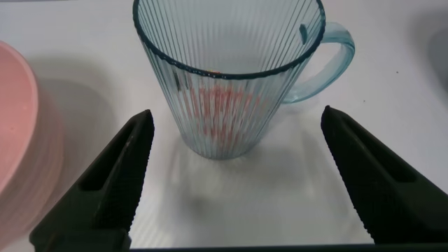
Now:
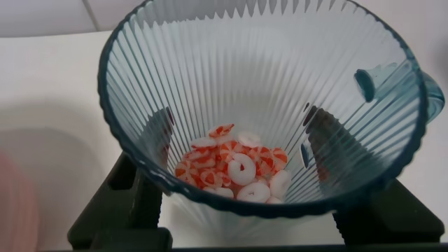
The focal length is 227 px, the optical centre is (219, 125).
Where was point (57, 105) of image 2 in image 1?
[68, 60]
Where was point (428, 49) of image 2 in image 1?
[401, 19]
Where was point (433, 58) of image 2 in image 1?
[404, 27]
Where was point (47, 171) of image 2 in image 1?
[63, 112]
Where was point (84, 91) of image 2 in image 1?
[92, 49]
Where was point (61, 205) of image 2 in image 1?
[78, 138]
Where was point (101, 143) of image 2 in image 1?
[108, 91]
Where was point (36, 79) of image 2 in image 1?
[47, 38]
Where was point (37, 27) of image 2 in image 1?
out of view
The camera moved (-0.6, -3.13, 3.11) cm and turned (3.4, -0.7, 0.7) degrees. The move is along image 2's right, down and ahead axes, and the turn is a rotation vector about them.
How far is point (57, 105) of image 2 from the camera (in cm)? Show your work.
Same point in image 1: (68, 60)
Lens distortion: small
Corrected for the turn = (68, 60) rotated by (-3.4, 0.7, -0.7) degrees = (73, 77)
Parallax in y = 77 - 105 = -28 px
Pixels from centre = 77 - 125 = -48 px
Depth = (focal length × move down - pixels from centre × move ahead) / parallax = (227 × (-3.13) - (-48) × 3.11) / (-28) = (-710.51 - (-149.28)) / (-28) = -561.23 / (-28) = 20.0 cm
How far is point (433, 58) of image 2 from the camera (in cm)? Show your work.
Same point in image 1: (404, 27)
Lens distortion: small
Corrected for the turn = (404, 27) rotated by (-3.4, 0.7, -0.7) degrees = (403, 40)
Parallax in x = 403 - 433 = -30 px
Pixels from centre = 403 - 219 = 184 px
Depth = (focal length × move right - pixels from centre × move ahead) / parallax = (227 × (-0.6) - 184 × 3.11) / (-30) = (-136.2 - 572.24) / (-30) = -708.44 / (-30) = 23.6 cm
